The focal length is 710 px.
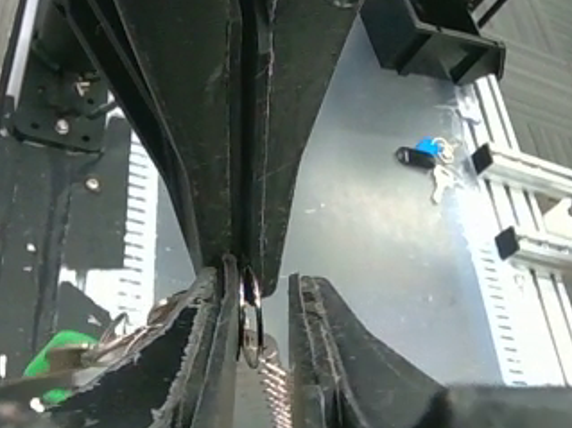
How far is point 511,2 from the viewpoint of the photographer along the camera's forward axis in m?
3.069

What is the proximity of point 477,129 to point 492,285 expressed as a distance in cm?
22.6

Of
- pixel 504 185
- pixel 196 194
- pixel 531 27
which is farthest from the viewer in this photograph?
pixel 531 27

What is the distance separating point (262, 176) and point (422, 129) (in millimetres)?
688

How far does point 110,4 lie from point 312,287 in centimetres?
6.7

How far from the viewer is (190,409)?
0.076 metres

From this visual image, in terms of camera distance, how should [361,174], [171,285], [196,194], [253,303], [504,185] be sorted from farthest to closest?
[504,185], [361,174], [171,285], [253,303], [196,194]

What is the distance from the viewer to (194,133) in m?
0.125

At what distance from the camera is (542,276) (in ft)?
2.497

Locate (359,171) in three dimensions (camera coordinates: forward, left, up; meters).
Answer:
(0.708, -0.074, 0.044)

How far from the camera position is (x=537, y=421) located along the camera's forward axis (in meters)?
0.034

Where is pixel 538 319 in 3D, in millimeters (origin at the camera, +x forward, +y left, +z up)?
(719, -257, -107)

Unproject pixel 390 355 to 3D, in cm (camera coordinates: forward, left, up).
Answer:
(9.5, -1.4, -1.9)

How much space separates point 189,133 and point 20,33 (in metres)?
0.536

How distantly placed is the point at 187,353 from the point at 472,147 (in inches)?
30.65

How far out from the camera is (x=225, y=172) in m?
0.133

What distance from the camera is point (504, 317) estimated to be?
695 millimetres

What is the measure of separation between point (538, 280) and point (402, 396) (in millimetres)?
726

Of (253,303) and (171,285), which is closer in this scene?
(253,303)

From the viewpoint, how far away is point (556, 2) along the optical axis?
332.3cm

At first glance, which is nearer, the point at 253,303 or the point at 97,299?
the point at 253,303

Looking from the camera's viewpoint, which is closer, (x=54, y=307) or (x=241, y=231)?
(x=241, y=231)

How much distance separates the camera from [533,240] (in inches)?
29.27
